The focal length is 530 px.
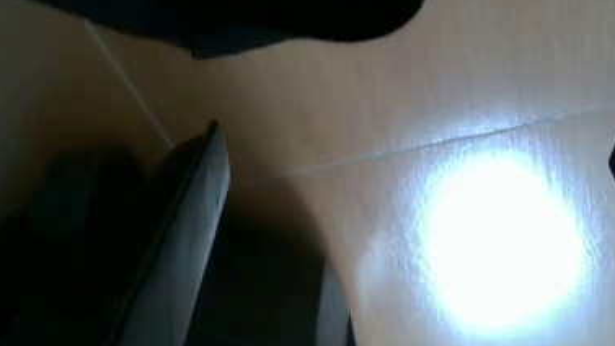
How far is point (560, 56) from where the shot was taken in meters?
0.498

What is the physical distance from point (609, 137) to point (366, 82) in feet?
0.923

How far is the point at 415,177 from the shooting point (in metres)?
0.625

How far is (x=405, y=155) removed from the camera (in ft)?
1.987

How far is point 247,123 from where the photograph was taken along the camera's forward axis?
0.608 metres

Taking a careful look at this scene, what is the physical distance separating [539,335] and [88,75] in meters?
0.733

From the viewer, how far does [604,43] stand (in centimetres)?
48.1

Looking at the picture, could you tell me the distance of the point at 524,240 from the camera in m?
0.671

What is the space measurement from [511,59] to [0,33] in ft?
1.694

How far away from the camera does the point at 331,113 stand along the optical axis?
58.3 cm

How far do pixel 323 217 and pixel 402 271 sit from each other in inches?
5.78

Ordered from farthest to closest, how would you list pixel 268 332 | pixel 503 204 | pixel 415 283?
pixel 415 283 > pixel 503 204 > pixel 268 332

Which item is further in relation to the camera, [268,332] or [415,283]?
[415,283]

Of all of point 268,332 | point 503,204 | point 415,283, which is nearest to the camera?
point 268,332

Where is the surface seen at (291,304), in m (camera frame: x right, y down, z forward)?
(-0.016, 0.146, 0.596)

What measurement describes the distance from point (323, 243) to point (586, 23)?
1.388ft

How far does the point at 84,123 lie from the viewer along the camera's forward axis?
25.20 inches

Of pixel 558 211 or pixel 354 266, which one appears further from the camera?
pixel 354 266

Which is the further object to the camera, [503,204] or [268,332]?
[503,204]

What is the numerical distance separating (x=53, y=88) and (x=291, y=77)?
26.3 centimetres

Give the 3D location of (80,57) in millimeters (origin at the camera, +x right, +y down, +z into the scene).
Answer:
(-231, -119, 582)

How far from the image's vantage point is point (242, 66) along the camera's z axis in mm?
560

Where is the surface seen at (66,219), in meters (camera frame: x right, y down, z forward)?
(-0.231, 0.046, 0.550)
